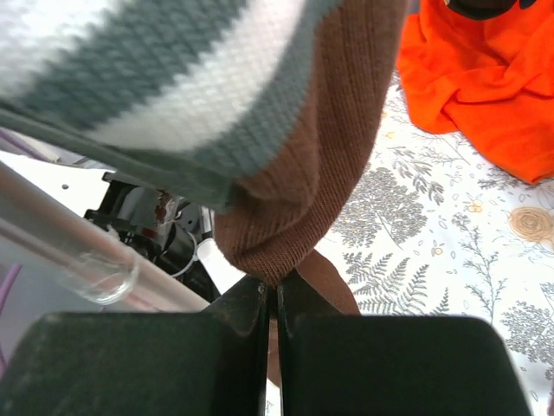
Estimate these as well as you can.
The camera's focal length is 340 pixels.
[request] In this image, which is closer: the surface at <4, 234> or the surface at <488, 386>?
A) the surface at <488, 386>
B) the surface at <4, 234>
[reply] A
[request] Which one is farther, camera-wise: the surface at <248, 43> or the surface at <184, 222>?
A) the surface at <248, 43>
B) the surface at <184, 222>
[reply] B
[request] Which is closer to where the photo was taken from, the surface at <190, 259> or the surface at <127, 228>?
A) the surface at <190, 259>
B) the surface at <127, 228>
[reply] B
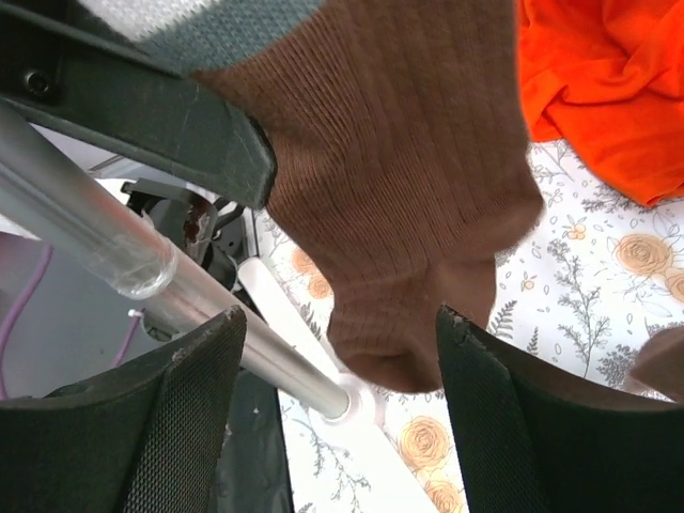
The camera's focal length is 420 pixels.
[request] In this image, which is closer: the surface at <591, 267> or the surface at <169, 398>?
A) the surface at <591, 267>
B) the surface at <169, 398>
[reply] B
[request] Which one is farther, camera-wise: the surface at <253, 184> or the surface at <637, 160>?
A) the surface at <637, 160>
B) the surface at <253, 184>
[reply] A
[request] Which is closer to where the photo was taken from, the surface at <135, 459> or the surface at <656, 236>?
A) the surface at <656, 236>
B) the surface at <135, 459>
[reply] B
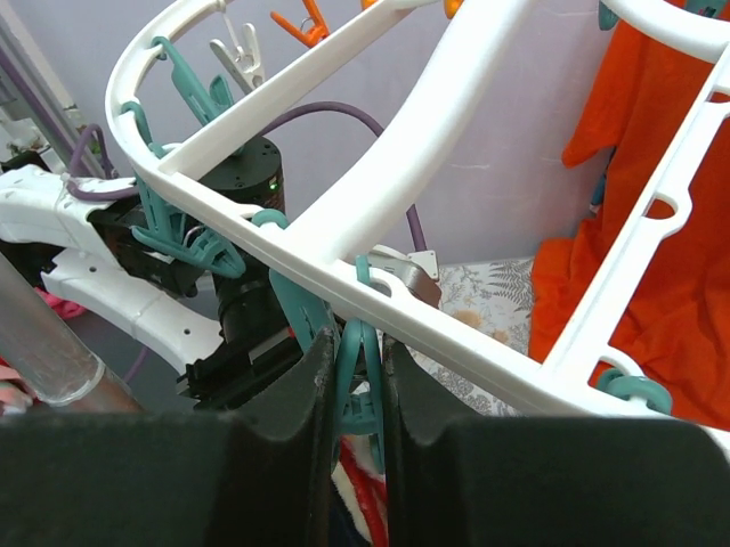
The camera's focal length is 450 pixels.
[request] In this image, which is closer: the surface at <699, 318> or the surface at <434, 193>?
A) the surface at <699, 318>
B) the surface at <434, 193>
[reply] A
[request] Which one is farther, camera-wise: the surface at <277, 223> or the surface at <35, 97>?
A) the surface at <277, 223>
B) the surface at <35, 97>
[reply] B
[request] Which is closer to where the photo was taken from, the surface at <538, 320> or the surface at <35, 259>?
A) the surface at <35, 259>
B) the surface at <538, 320>
[reply] A
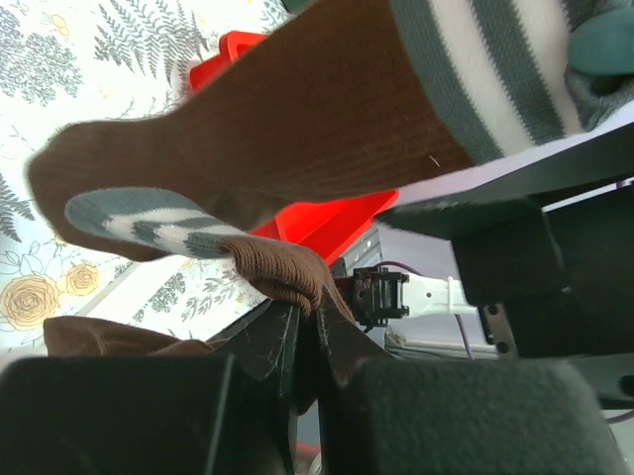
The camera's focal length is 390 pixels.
[request] In this image, which is closer: the surface at <530, 281> or the surface at <475, 200>?
A) the surface at <475, 200>
B) the surface at <530, 281>
[reply] A
[request] Which one is farther, camera-wise: the surface at <58, 240> or the surface at <278, 265>?
A) the surface at <58, 240>
B) the surface at <278, 265>
[reply] A
[request] Which is closer to where the photo was taken from, the surface at <322, 336> or the surface at <294, 126>?
A) the surface at <322, 336>
B) the surface at <294, 126>
[reply] A
